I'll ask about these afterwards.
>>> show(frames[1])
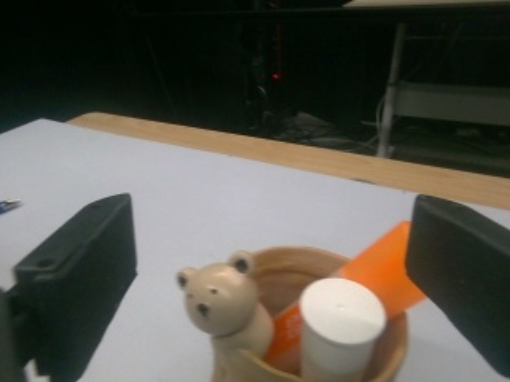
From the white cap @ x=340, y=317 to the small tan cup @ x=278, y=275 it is 6.7 centimeters.
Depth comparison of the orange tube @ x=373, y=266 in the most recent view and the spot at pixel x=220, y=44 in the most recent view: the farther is the spot at pixel x=220, y=44 in the most recent view.
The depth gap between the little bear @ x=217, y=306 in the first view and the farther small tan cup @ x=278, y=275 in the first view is 5.9 centimeters.
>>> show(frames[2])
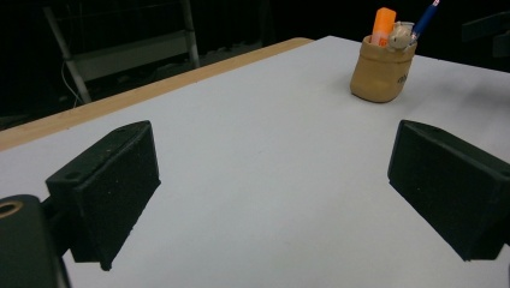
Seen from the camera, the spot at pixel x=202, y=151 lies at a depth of 29.8 centimeters.
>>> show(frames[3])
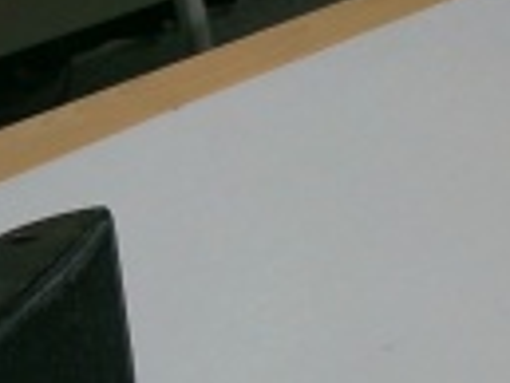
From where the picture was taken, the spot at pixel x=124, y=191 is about 39.1 centimeters away.
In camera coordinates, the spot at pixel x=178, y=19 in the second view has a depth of 204.4 centimeters.
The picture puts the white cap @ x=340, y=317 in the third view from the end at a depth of 11.1 centimeters.
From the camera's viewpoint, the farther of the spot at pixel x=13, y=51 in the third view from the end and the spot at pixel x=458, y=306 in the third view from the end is the spot at pixel x=13, y=51 in the third view from the end.
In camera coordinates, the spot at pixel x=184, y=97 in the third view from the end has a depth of 150.3 centimeters.
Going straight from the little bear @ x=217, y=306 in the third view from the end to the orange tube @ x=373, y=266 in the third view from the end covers 5.7 centimeters.
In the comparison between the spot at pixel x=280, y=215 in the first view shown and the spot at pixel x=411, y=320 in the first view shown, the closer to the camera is the spot at pixel x=411, y=320 in the first view shown.
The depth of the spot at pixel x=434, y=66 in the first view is 172.1 centimeters.
